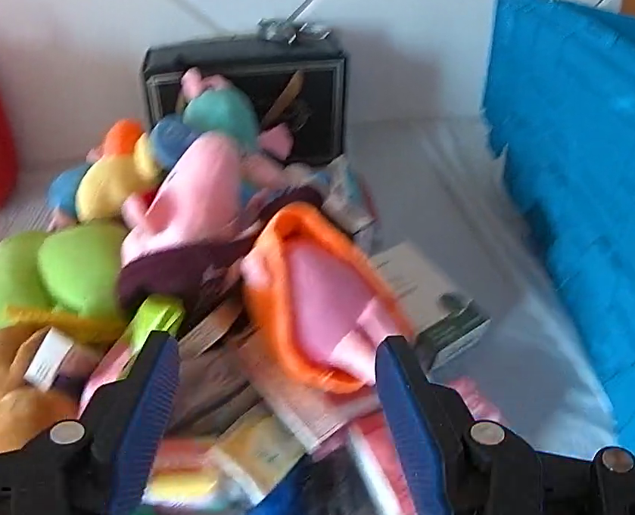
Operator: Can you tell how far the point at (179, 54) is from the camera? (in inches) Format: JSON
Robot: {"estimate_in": 22.1}
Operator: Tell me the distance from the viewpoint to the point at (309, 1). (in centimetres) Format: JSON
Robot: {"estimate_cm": 63.7}
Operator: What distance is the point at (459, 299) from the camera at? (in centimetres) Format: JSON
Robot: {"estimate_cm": 46.4}
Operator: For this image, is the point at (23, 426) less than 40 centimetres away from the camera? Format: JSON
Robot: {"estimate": true}
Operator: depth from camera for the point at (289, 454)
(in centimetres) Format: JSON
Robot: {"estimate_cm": 32.3}
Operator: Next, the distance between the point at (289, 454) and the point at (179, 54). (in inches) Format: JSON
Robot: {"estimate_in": 19.9}
